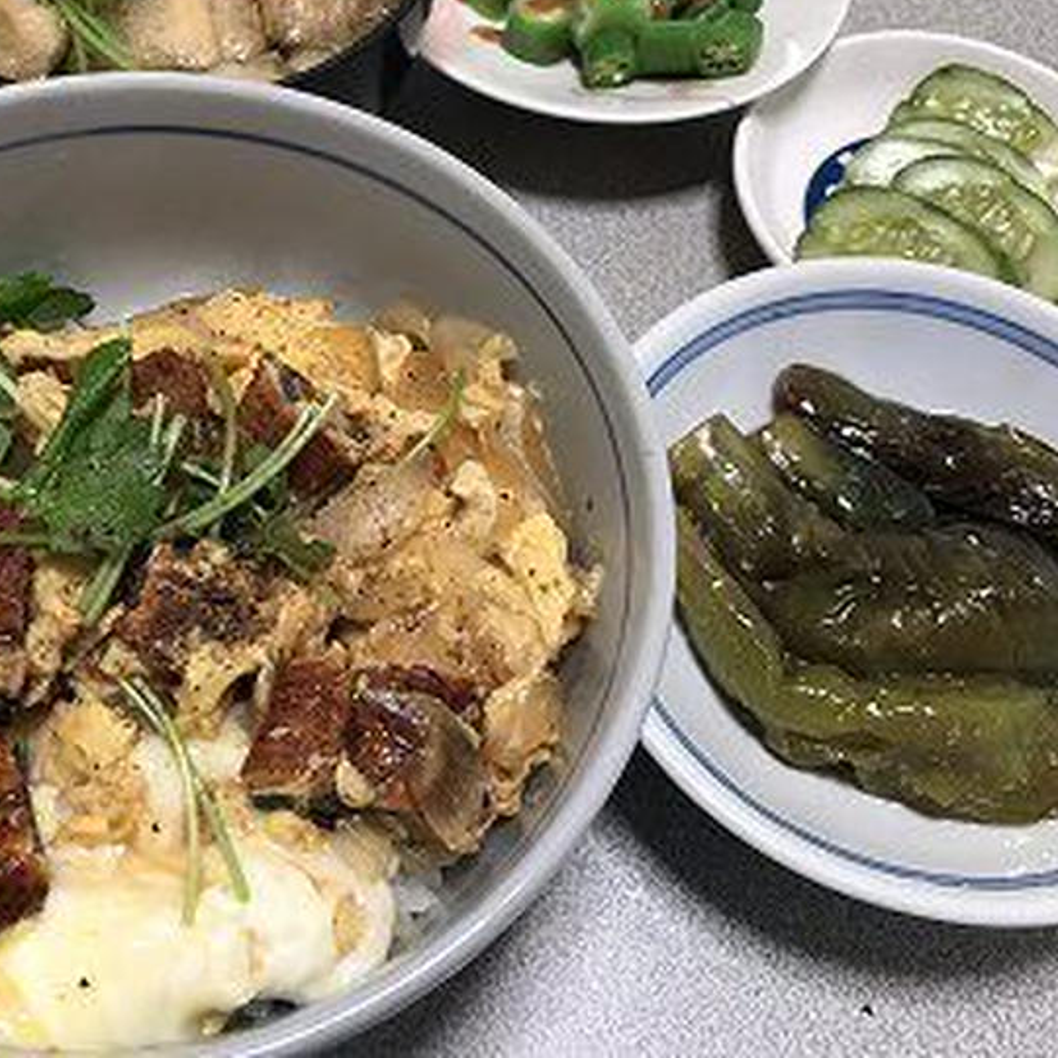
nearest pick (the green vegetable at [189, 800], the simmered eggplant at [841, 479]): the green vegetable
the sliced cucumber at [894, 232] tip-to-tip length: 3.9 cm
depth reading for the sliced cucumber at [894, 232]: 56.5 cm
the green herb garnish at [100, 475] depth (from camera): 43.1 cm
